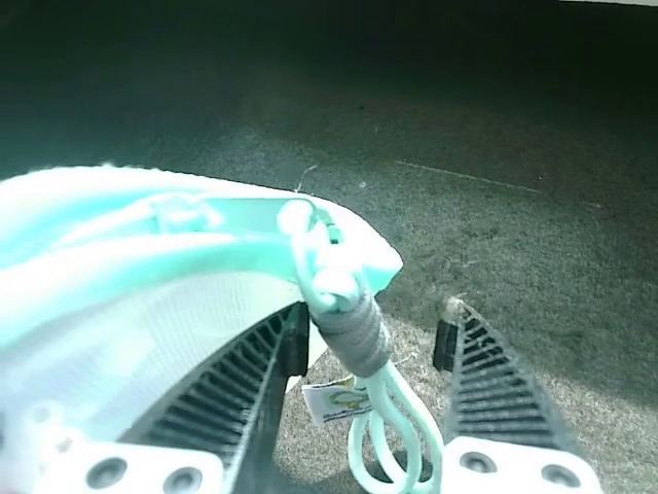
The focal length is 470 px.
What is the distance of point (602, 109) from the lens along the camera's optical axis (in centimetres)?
28.5

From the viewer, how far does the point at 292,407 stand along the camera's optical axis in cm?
24.0

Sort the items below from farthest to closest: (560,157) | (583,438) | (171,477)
(560,157), (583,438), (171,477)

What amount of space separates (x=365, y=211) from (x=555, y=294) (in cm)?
11.5

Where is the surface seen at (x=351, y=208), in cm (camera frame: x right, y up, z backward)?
(1.7, 2.0, -29.3)

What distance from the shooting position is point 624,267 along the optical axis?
23.3 centimetres

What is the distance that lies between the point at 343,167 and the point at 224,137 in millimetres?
103

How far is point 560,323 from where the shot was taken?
0.227 m

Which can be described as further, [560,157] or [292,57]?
[292,57]

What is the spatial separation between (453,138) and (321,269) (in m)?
0.213

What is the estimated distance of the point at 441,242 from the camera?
0.870 ft

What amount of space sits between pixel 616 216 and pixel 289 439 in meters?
0.205

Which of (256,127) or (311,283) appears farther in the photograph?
(256,127)

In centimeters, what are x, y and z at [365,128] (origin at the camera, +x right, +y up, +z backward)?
(2.9, 7.8, -32.6)

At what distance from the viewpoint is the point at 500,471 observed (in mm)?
73

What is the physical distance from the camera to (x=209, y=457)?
7.5 centimetres

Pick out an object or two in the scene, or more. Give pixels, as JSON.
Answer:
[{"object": "small paper tag", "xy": [335, 400]}]

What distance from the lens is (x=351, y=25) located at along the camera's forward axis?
1.287ft
